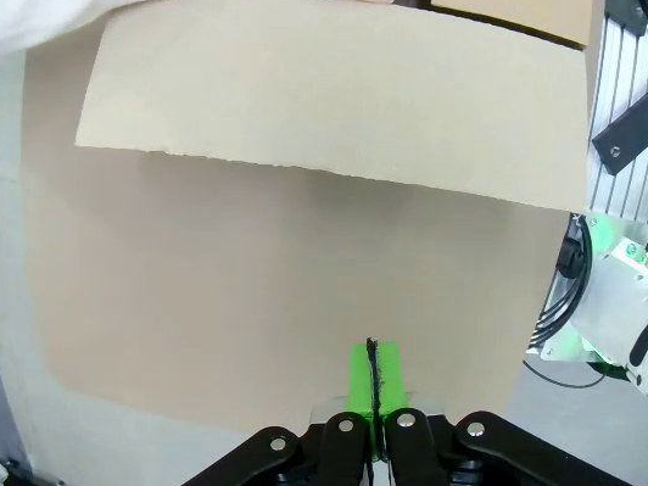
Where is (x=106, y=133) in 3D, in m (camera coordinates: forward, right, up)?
(0.253, -0.139, 0.070)

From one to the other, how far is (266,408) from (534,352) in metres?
0.403

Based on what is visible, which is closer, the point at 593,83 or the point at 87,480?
the point at 593,83

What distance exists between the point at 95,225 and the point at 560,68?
18.01 inches

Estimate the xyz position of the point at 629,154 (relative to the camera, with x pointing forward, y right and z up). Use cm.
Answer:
(50.5, 42.6, 12.5)

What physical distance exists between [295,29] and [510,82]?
0.142 meters

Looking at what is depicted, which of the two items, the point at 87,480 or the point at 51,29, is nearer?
the point at 51,29

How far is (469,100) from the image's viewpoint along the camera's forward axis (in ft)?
0.816

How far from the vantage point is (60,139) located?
40.4 cm

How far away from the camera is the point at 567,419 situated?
129.4 centimetres

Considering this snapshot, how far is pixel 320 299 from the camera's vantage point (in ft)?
1.467

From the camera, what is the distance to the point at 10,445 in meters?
1.785

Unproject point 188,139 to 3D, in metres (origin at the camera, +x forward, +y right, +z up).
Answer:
(0.252, -0.082, 0.062)

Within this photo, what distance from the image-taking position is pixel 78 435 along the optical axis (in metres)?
1.687

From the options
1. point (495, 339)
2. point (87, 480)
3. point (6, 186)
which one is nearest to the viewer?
point (495, 339)

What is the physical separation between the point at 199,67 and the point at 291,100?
65 mm

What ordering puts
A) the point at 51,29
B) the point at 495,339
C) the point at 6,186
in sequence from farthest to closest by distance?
the point at 6,186 > the point at 495,339 > the point at 51,29

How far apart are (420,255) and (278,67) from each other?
24.6 centimetres

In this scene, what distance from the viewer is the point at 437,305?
445mm

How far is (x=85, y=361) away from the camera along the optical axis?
1.623 ft

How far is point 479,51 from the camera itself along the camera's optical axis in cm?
25.5

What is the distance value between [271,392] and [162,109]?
35.0 centimetres

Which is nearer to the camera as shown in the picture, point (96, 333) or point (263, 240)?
point (263, 240)
